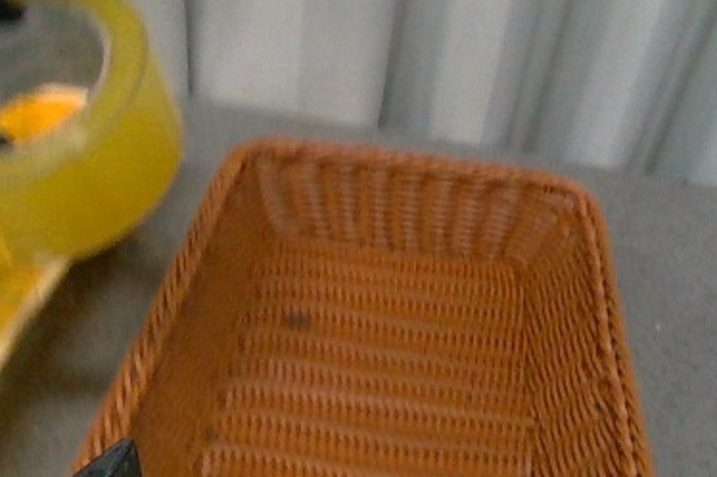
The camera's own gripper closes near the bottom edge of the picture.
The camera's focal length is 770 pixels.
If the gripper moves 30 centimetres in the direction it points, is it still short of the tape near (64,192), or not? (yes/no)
no

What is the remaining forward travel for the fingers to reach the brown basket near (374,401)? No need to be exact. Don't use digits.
twenty-six centimetres

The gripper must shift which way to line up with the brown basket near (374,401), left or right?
left

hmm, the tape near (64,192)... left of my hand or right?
left

